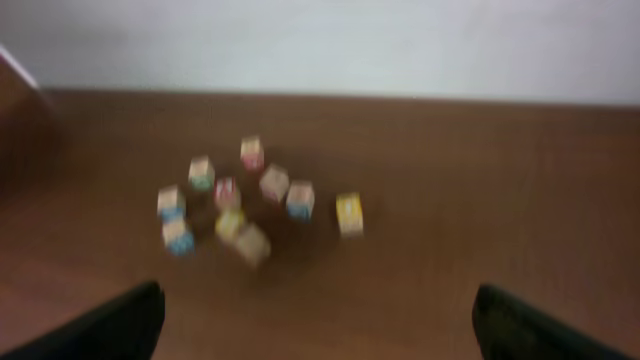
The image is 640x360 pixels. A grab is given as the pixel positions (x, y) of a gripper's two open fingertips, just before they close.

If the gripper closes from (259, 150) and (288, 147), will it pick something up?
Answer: No

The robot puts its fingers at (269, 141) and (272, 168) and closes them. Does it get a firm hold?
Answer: No

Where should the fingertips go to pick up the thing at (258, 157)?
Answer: [[240, 159], [269, 155]]

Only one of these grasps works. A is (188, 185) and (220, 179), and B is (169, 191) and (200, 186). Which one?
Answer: A

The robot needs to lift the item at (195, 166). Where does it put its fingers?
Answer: [[185, 176], [224, 178]]

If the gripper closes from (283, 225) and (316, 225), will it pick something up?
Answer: No

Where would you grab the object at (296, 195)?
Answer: [[283, 204], [321, 205]]

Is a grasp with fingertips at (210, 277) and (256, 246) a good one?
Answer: No

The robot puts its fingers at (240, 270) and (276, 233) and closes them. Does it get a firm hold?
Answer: Yes

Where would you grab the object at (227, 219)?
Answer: [[233, 247], [255, 224]]

